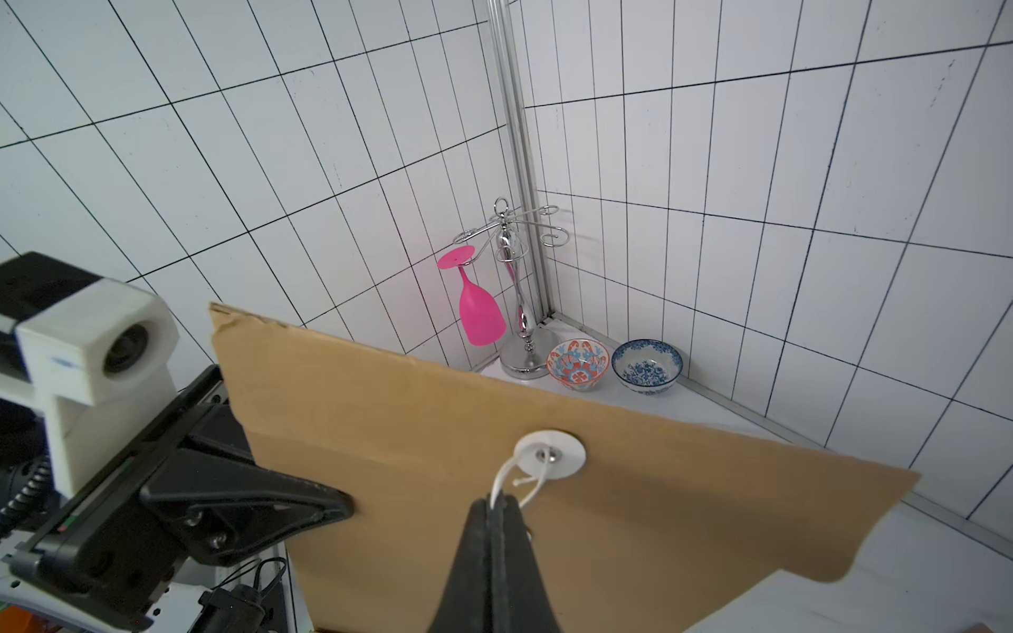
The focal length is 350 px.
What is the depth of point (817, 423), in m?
0.508
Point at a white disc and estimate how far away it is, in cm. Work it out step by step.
Position in the image: (567, 451)
Endpoints: (514, 454), (586, 454)
Apparent size = 586 - 514 = 72 px
Physical size ≈ 2.4 cm
Depth = focal length × physical size / apparent size = 350 × 2.4 / 72 = 11.7 cm
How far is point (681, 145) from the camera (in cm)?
50.4
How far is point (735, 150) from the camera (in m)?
0.448
